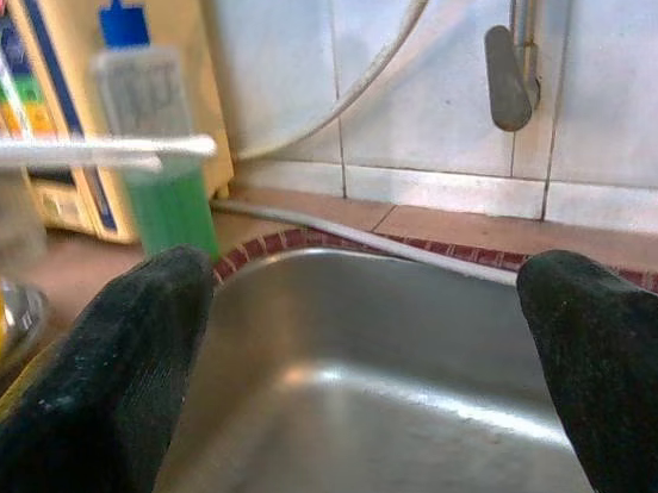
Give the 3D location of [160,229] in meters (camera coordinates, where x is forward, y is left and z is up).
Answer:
(0.367, 0.130, 0.014)

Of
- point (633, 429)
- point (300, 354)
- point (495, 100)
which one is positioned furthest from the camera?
point (300, 354)

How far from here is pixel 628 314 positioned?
7.1 cm

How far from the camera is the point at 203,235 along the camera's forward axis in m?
0.384

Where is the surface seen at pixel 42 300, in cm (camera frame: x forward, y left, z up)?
(31.9, 19.3, -3.6)

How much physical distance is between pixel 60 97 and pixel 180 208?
122 millimetres

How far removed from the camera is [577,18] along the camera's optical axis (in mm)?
337

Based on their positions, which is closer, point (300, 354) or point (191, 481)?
point (191, 481)

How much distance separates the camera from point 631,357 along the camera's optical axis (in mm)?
66

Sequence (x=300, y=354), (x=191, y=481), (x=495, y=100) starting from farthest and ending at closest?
(x=300, y=354) > (x=191, y=481) > (x=495, y=100)

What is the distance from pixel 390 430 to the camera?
1.399 feet

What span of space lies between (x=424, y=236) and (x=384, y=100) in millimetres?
129

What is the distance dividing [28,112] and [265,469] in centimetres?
35.5

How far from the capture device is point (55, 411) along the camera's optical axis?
54 mm

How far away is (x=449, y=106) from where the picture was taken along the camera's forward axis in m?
0.407

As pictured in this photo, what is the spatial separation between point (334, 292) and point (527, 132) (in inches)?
8.32

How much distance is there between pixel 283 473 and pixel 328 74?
35.7cm

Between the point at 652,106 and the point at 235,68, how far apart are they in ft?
1.213

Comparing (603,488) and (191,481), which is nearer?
(603,488)

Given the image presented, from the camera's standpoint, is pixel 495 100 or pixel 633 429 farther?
pixel 495 100

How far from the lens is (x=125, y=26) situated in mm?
312

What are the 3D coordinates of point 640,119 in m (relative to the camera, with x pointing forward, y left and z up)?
(0.348, -0.227, 0.093)

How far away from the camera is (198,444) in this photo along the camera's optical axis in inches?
15.43
